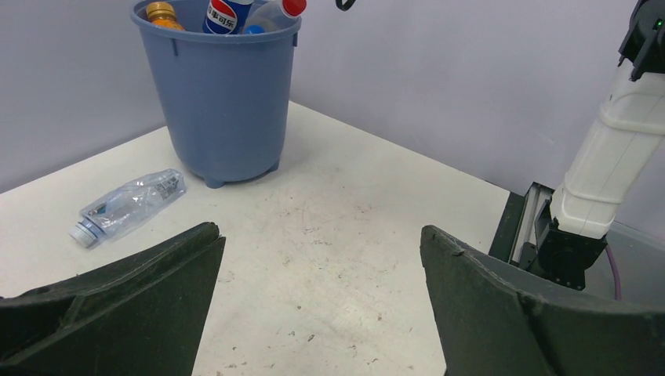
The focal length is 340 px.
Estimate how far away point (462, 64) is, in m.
0.696
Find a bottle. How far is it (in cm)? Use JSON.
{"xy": [123, 209], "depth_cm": 52.2}
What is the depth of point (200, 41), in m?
0.425
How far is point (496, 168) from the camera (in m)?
0.759
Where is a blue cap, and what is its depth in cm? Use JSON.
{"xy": [252, 29], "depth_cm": 47.0}
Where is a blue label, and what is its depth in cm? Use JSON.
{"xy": [231, 17], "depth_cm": 45.5}
